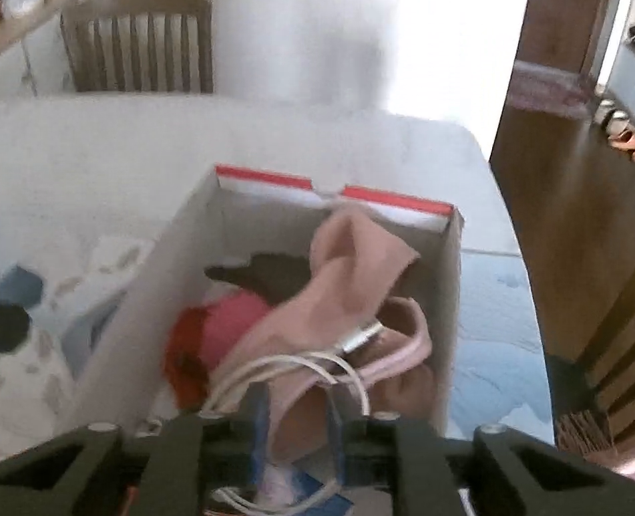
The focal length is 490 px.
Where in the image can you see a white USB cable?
(291, 365)

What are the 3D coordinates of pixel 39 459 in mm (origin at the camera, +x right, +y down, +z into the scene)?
(-45, 32, 67)

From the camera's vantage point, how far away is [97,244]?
0.505 meters

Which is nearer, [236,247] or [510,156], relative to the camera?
[236,247]

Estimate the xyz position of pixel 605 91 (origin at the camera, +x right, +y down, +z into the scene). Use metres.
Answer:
(1.794, -1.054, 2.618)

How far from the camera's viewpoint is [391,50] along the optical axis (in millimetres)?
1323

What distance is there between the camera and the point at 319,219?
0.437 meters

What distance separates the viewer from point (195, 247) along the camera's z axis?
1.345 feet

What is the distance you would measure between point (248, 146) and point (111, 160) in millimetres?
185

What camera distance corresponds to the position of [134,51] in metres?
1.290

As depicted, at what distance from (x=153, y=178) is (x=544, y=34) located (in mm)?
2938

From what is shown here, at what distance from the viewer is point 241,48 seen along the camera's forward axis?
1.340 meters

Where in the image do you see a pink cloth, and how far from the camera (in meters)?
(351, 262), 0.342 meters

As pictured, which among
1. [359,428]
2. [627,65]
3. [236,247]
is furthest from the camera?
[627,65]

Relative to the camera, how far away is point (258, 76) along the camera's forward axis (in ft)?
4.580

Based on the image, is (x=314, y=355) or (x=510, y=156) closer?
(x=314, y=355)

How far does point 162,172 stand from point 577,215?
1704 mm

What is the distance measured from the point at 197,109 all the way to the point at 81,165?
197mm

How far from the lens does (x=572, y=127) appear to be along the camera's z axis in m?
2.319
